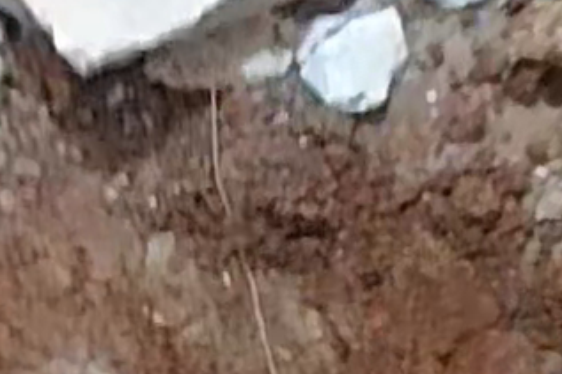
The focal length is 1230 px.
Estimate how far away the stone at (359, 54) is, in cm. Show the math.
Endpoints: (297, 60), (407, 60)
Physical span ≈ 8.1 cm
Span in pixels = 407 - 297 = 110 px
Depth = focal length · physical span / span in pixels = 1230 · 8.1 / 110 = 90.6 cm
